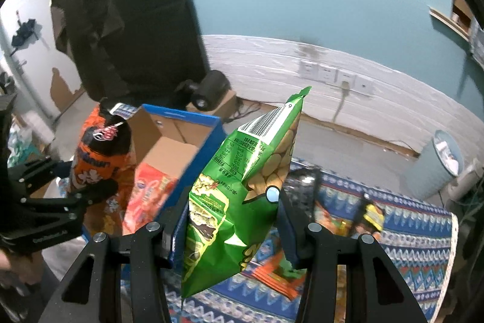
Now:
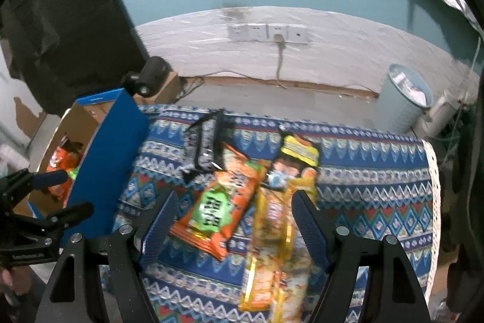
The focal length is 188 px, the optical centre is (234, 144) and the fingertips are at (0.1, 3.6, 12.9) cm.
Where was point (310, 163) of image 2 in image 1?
[378, 228]
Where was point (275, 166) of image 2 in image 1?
[357, 229]
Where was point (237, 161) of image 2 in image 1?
[326, 219]
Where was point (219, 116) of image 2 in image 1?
[317, 174]
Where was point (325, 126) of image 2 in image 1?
[389, 195]
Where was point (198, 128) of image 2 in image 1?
[293, 179]
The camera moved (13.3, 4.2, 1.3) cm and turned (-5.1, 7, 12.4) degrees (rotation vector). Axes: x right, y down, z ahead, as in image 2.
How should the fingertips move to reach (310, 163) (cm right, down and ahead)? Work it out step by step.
Same point in image 1: (378, 228)
Lens distortion: too large to triangulate
Depth by eye ≈ 25.3 cm
Right of the camera ≈ 11.0 cm
Down from the camera ≈ 2.7 cm
From the fingertips = (right, down, depth) − fingertips = (11.0, 2.7, 25.3) − (0.1, 3.6, 12.9) = (10.9, -0.9, 12.4) cm
Would closing now pinch that exact spot? no
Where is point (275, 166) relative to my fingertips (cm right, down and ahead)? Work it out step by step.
Same point in image 1: (357, 229)
Lens distortion: too large to triangulate
Depth by eye ≈ 24.7 cm
Right of the camera ≈ 5.6 cm
Down from the camera ≈ 2.9 cm
From the fingertips = (right, down, depth) − fingertips = (5.6, 2.9, 24.7) − (0.1, 3.6, 12.9) = (5.5, -0.7, 11.8) cm
Would closing now pinch that exact spot? no
